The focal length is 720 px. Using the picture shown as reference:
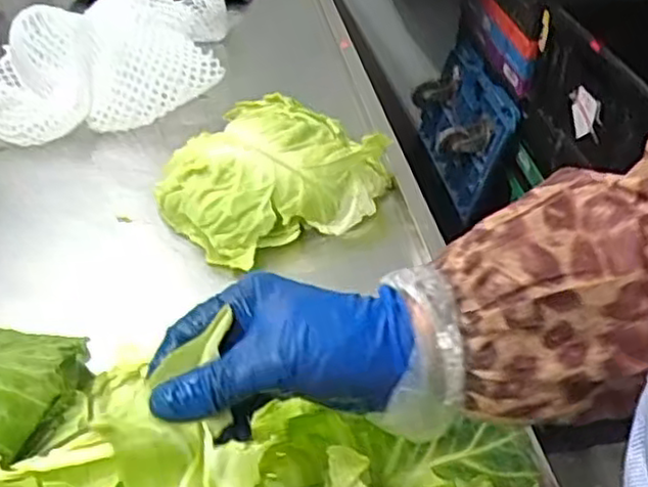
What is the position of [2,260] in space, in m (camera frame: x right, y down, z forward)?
(-0.297, 0.016, 0.674)

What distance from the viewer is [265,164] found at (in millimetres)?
648

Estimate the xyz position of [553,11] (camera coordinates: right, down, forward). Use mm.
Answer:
(404, -407, 1280)

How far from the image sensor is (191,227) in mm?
653

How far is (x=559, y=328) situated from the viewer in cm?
31.9

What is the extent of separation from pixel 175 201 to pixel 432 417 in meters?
0.41

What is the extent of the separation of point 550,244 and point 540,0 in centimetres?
108.0

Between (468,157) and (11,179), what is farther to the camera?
(468,157)

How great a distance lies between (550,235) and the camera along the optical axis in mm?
325

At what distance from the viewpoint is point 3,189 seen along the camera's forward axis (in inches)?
29.43

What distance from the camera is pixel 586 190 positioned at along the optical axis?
0.34 meters

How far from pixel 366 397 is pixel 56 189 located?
504 mm

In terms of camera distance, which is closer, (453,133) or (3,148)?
(3,148)

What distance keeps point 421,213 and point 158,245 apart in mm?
262

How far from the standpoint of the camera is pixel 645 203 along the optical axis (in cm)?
33.8

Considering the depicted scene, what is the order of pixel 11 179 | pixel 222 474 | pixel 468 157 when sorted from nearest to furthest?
pixel 222 474 < pixel 11 179 < pixel 468 157

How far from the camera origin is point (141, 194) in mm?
717

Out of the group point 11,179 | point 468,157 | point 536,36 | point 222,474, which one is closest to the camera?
point 222,474

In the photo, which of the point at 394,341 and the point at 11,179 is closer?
the point at 394,341

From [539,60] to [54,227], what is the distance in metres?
1.02

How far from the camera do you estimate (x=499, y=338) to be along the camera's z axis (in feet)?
1.04

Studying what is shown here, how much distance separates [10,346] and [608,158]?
0.94 metres

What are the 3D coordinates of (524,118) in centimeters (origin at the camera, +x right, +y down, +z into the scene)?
(39.7, -24.7, 143.0)
